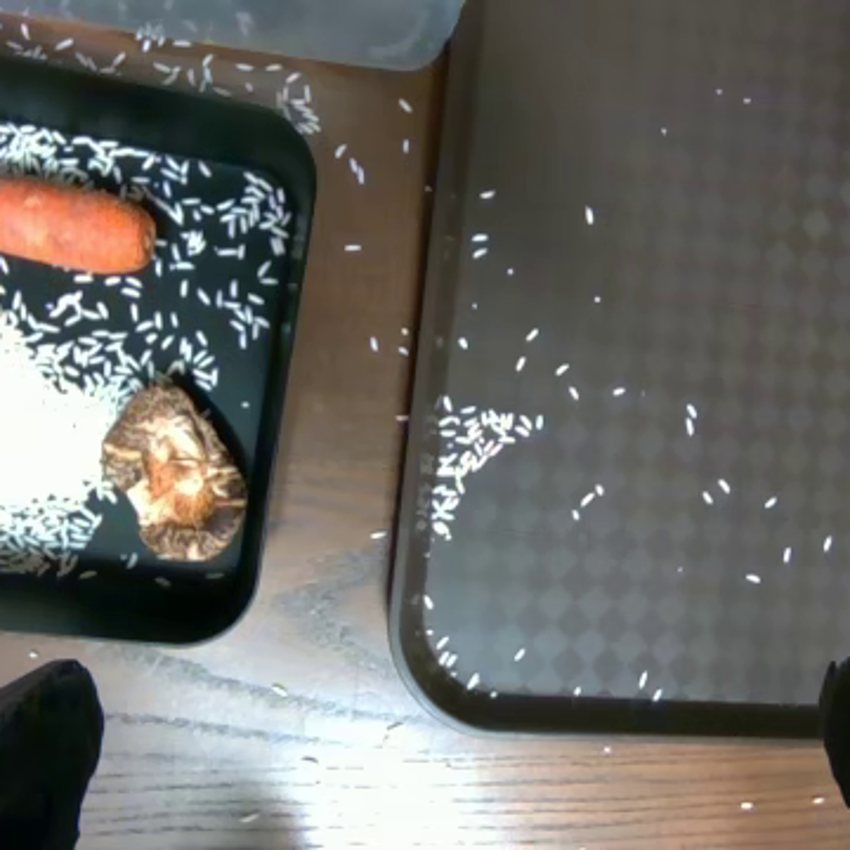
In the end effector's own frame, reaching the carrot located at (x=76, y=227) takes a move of 13.2 cm to the left, 1.8 cm up and 19.4 cm forward.
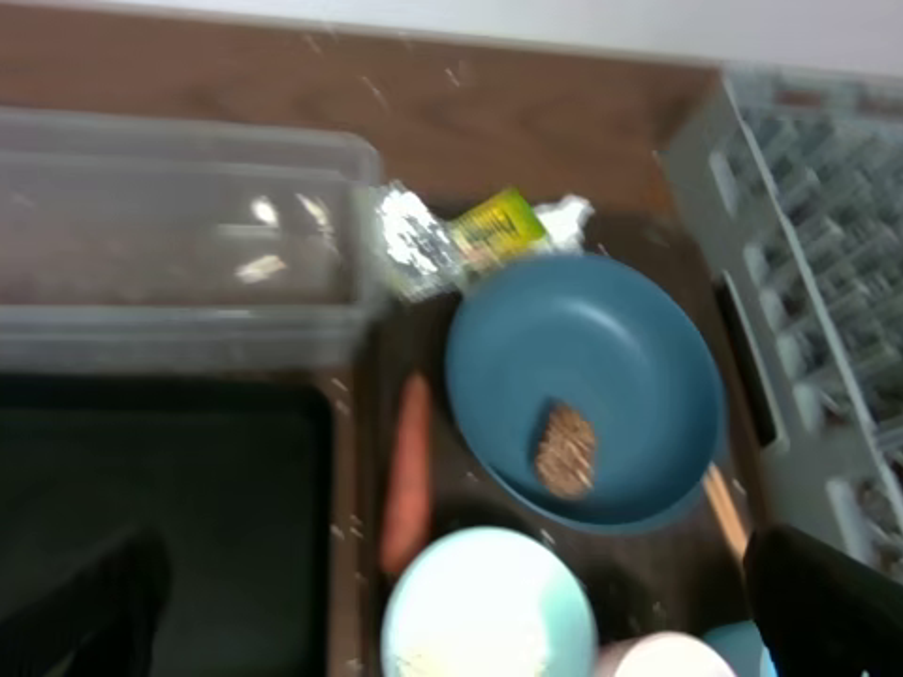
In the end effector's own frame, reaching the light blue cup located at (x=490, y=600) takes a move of 1.6 cm to the right, 23.2 cm down and 19.1 cm forward.
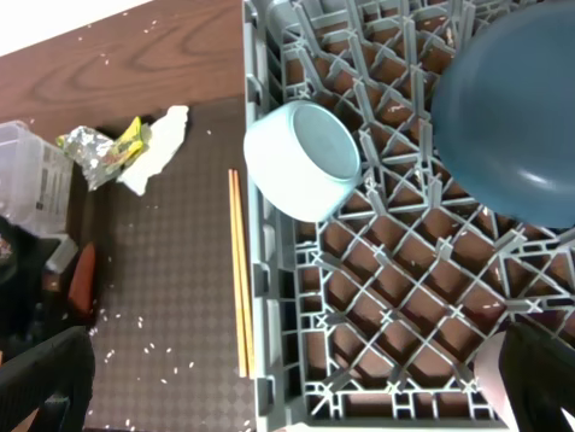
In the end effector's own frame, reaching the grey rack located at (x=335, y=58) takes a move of 3.7 cm to the right, 4.8 cm up and 42.0 cm forward.
